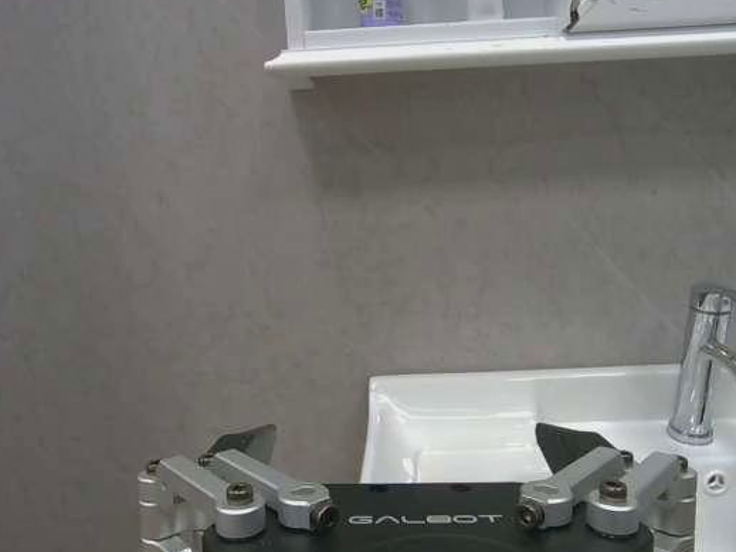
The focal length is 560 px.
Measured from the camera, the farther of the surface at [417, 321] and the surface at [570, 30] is the surface at [417, 321].
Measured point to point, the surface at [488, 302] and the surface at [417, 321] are 94 mm apart.
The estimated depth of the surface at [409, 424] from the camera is 691 mm.
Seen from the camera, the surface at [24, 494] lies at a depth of 810 mm.
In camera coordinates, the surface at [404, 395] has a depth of 710 mm.
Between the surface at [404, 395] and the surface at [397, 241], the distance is 196 mm.
